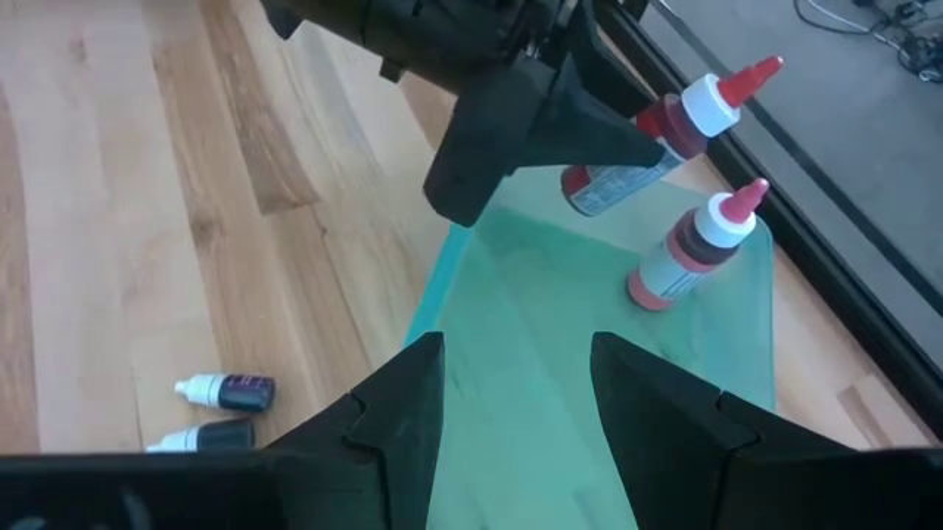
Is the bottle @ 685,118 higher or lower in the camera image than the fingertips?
In the camera image, the bottle @ 685,118 appears higher than the fingertips.
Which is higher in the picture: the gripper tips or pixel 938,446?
The gripper tips are higher in the picture.
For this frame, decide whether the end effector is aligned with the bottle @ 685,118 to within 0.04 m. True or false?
False
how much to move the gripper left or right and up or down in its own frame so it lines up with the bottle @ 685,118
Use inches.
It's 3.6 in right and 1.7 in up in the gripper's frame.
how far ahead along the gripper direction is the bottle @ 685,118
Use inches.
Something like 5.6 in.
